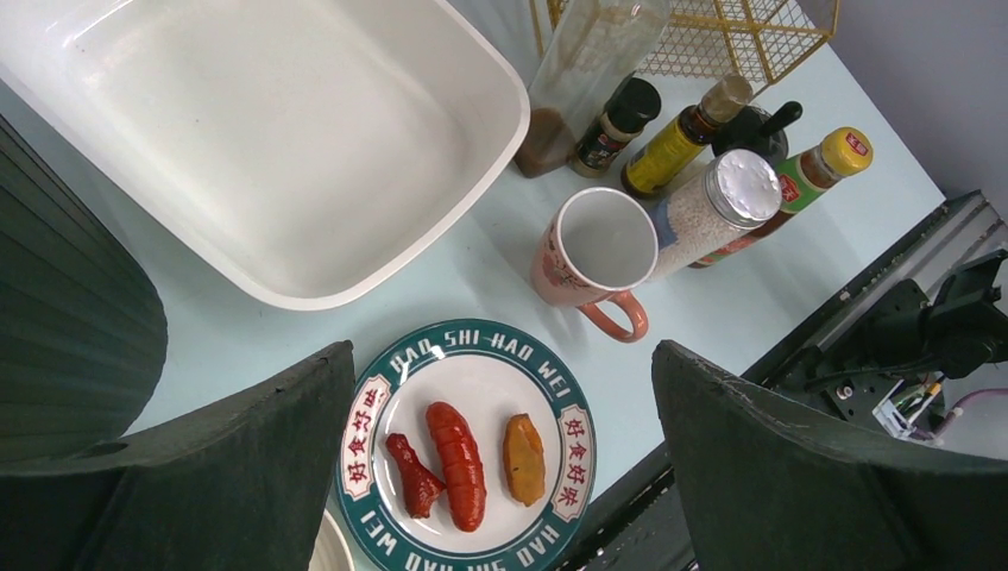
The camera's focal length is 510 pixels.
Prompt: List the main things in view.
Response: White tub, mug, plate of food, bottles and jars, wire rack, gripper

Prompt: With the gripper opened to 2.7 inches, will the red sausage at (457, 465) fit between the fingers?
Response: yes

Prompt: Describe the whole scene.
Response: A dark gripper reaches over a pale table holding a plate with a sausage, a drumstick and a yellowish-brown piece of food. A large white tub and a pink mug sit nearby, with seasoning bottles and jars grouped in front of a gold wire rack. Dark robot hardware is visible beside the table on the right.

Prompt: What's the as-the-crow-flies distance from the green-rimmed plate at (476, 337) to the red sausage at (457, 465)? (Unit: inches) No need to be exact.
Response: Around 4 inches.

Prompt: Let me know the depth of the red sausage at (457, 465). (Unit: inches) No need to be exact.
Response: It's about 15 inches away.

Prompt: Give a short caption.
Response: Robot gripper above a kitchen-style tabletop

